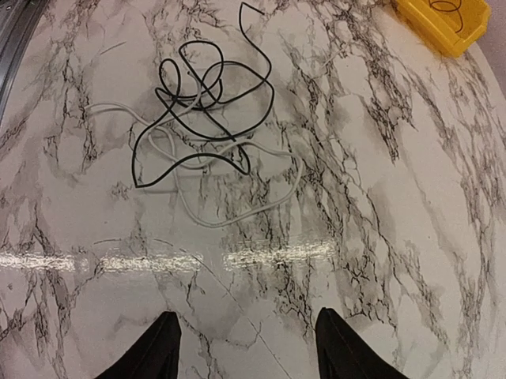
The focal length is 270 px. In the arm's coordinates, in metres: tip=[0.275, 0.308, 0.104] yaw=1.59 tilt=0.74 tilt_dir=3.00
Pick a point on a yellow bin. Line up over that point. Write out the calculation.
Yellow bin: at (438, 27)
Where the gripper would land: (229, 296)
Offset right in the image ≈ 0.265 m
Offset up in the image ≈ 0.294 m
Image right, in the arm's axes = (cos(yaw), sin(yaw)) = (cos(1.59), sin(1.59)) = (-0.019, 1.000)
Image up, in the arm's axes = (-sin(yaw), cos(yaw)) = (-1.000, -0.019)
Move = offset right × image right + offset up × image up = 0.265 × (-0.019, 1.000) + 0.294 × (-1.000, -0.019) = (-0.299, 0.259) m
New position = tip + move = (0.275, 0.308) + (-0.299, 0.259) = (-0.024, 0.567) m
Distance to move = √((-0.299)² + 0.259²) = 0.396 m
Lined up before moving (within 0.02 m)? 0.396 ≥ 0.02, so no
